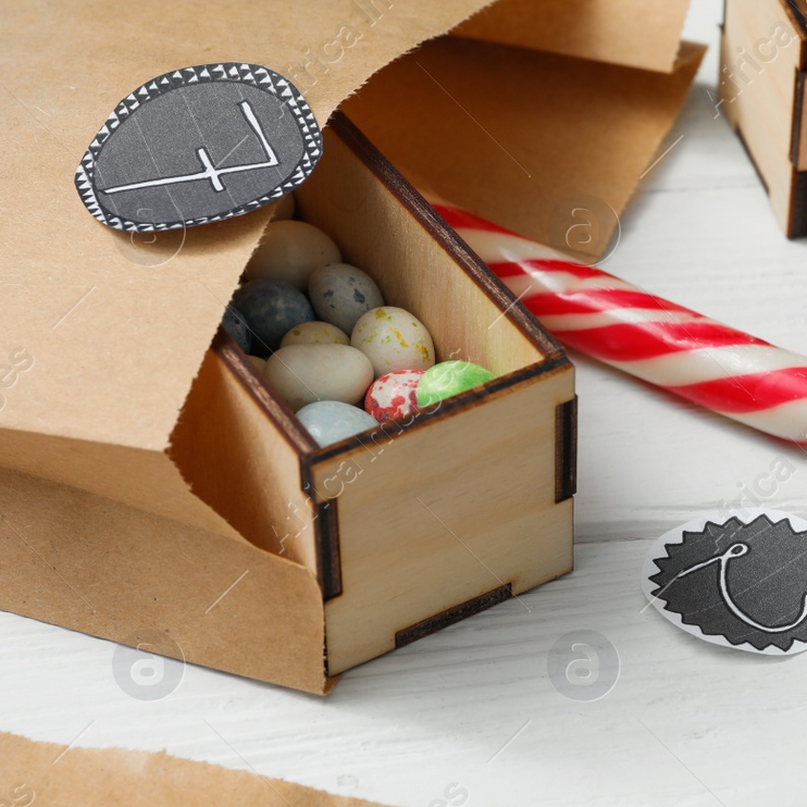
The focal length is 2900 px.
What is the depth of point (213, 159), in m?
0.49
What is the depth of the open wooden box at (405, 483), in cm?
47.3
